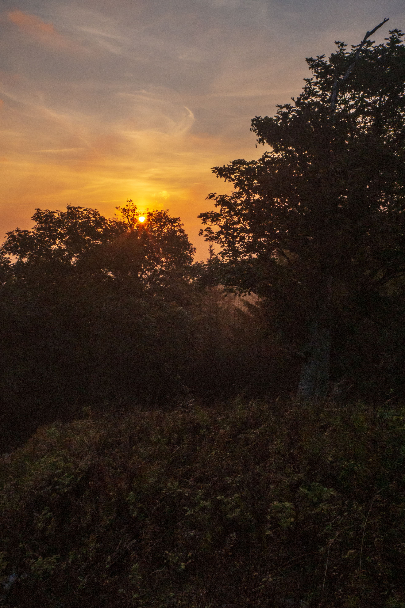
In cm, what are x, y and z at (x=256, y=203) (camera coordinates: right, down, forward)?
(243, -452, 1728)

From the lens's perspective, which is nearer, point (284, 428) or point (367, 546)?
point (367, 546)

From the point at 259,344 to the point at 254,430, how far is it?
812 inches

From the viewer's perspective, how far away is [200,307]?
2939 cm

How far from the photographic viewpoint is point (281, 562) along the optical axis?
4.75 meters

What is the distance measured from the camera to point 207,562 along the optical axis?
5.00 m

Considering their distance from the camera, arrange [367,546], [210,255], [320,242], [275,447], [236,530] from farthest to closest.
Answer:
[210,255], [320,242], [275,447], [236,530], [367,546]

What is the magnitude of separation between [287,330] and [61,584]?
1490cm

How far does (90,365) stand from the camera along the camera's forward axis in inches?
917

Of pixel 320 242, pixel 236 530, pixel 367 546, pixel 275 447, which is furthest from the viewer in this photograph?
pixel 320 242

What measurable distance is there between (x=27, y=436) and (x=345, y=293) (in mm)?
17016

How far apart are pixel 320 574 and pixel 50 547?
13.7 feet

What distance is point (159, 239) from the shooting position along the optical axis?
94.1ft

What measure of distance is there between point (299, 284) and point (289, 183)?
433 cm

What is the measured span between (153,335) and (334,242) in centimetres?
1147

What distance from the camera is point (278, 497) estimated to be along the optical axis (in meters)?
5.76

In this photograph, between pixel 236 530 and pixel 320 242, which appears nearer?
pixel 236 530

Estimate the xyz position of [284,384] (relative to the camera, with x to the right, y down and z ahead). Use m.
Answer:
(5.23, 5.13, 24.52)

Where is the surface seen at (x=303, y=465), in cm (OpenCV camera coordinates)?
(166, 265, 633)

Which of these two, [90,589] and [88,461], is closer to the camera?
[90,589]

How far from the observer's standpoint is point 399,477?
5.60m

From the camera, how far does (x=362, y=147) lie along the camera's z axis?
49.8 ft

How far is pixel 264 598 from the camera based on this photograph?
13.4 feet
